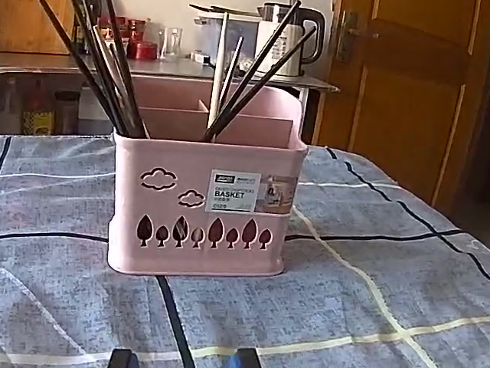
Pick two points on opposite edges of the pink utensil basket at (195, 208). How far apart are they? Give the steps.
Physical span ≈ 14.0 cm
Opposite edges: (115, 173), (296, 185)
Span in the image = √((296 - 115)² + (185 - 173)²) = 181 px
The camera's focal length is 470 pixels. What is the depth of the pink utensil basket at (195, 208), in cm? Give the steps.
Depth = focal length · physical span / span in the image = 470 · 14.0 / 181 = 36.4 cm
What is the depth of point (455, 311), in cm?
35.9
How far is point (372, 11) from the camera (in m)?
1.403
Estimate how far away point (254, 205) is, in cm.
36.6
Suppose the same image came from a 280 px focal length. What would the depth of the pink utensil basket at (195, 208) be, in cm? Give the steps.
Depth = focal length · physical span / span in the image = 280 · 14.0 / 181 = 21.7 cm
